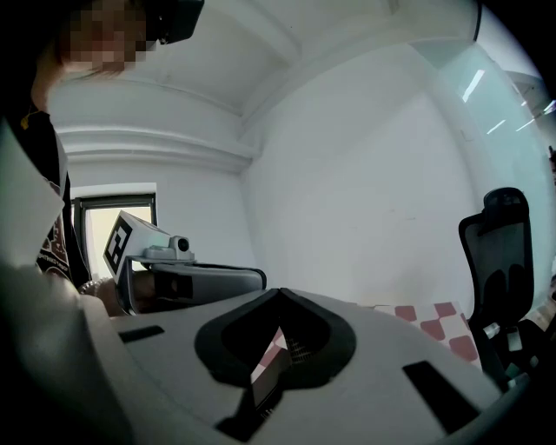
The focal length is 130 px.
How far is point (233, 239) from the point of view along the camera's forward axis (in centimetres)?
154.6

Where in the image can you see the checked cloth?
(434, 322)

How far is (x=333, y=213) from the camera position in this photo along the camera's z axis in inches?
38.69

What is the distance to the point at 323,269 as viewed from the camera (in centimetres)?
107.2

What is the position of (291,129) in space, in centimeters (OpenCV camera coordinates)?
(12.1, -91.0, 114.2)

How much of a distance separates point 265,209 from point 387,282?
4.330 ft

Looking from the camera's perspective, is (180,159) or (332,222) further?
(180,159)

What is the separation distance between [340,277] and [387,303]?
42.7 centimetres

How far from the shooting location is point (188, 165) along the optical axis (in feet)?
4.176

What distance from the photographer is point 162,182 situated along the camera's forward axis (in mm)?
1056

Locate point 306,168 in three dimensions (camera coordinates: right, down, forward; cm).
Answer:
(23.7, -47.4, 109.3)

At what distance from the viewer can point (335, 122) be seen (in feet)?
2.830

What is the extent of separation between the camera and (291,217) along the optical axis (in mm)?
1246

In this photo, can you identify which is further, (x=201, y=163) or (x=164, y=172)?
(x=201, y=163)

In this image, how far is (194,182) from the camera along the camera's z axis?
1.313m

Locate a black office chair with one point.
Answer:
(499, 260)

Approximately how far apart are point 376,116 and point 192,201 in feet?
5.986

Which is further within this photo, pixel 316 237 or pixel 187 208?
pixel 187 208

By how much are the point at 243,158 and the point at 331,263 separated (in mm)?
1519
